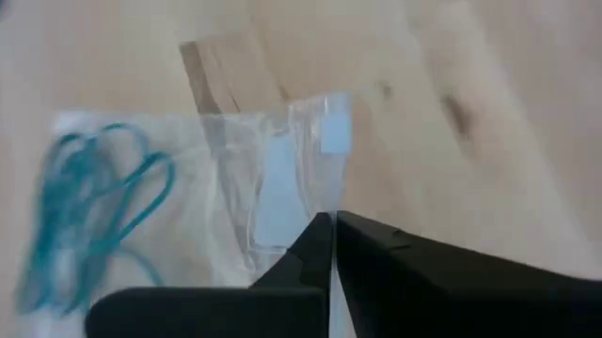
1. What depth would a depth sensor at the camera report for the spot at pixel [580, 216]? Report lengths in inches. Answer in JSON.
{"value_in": 6.5}
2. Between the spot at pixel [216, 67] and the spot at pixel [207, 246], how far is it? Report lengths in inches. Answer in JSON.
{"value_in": 3.7}
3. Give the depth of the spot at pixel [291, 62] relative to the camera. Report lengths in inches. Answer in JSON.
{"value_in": 6.7}
